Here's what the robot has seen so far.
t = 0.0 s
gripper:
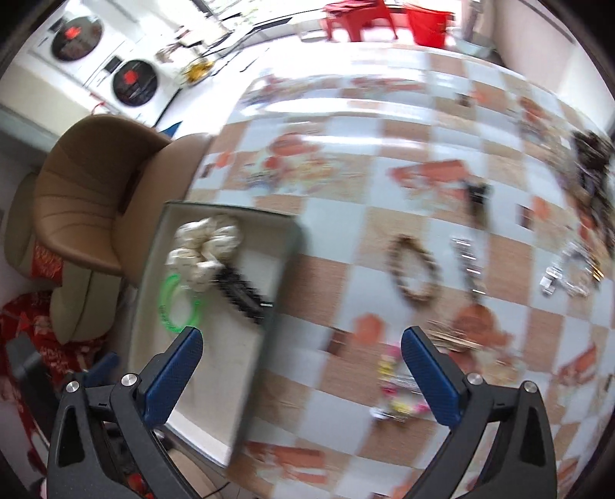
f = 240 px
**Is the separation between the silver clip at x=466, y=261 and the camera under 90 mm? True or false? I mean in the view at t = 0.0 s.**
false

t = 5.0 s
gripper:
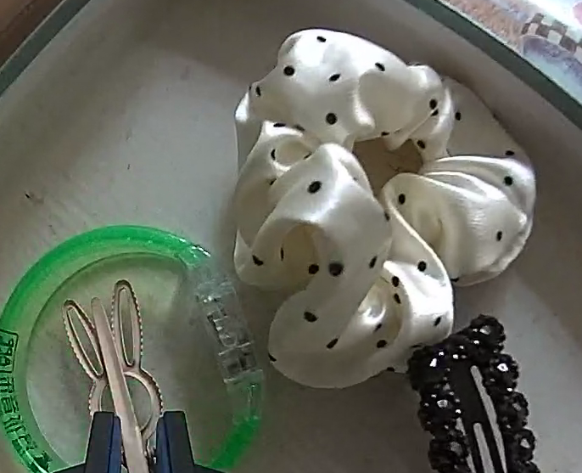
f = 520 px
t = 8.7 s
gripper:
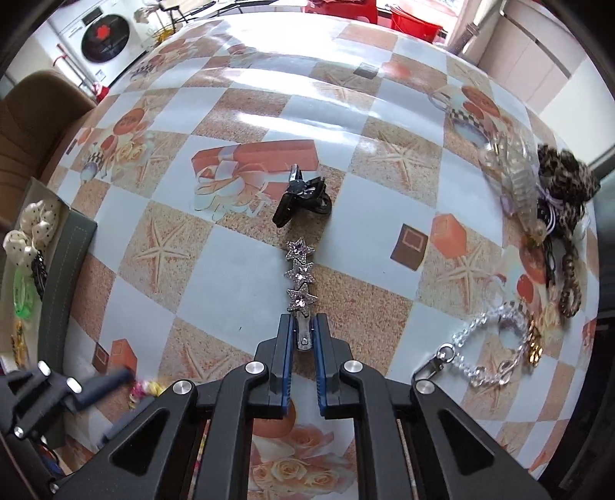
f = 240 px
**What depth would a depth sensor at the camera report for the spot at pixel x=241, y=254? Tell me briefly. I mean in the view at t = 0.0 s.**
Roughly 262 mm from the viewpoint.

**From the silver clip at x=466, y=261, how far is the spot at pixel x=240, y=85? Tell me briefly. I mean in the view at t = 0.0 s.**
1772 mm

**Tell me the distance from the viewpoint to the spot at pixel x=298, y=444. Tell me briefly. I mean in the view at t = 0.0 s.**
Estimated at 197 mm.

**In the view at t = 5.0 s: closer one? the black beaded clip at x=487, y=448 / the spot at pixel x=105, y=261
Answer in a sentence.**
Pretty sure it's the black beaded clip at x=487, y=448.

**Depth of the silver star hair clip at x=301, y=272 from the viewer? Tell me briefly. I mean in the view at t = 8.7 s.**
134 mm or so.

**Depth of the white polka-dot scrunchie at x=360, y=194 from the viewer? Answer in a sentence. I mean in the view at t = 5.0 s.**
It's roughly 86 mm from the lens.

